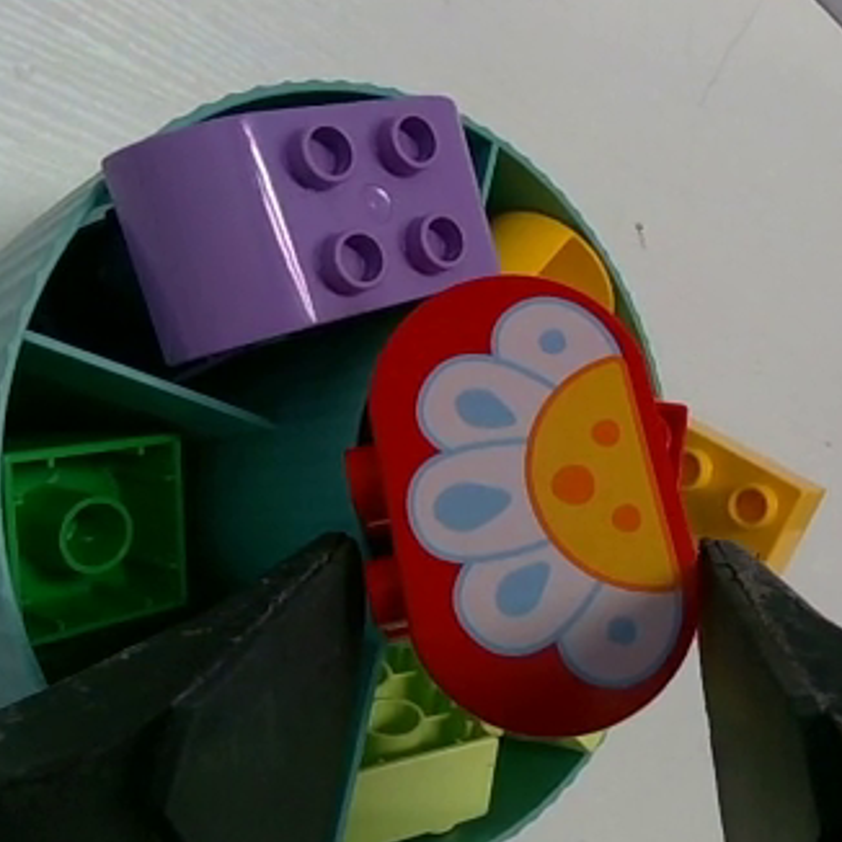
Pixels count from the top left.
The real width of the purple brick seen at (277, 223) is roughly 3 cm.
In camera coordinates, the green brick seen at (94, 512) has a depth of 17 cm.
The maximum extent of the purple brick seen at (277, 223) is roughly 6 cm.
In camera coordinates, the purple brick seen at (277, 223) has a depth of 15 cm.
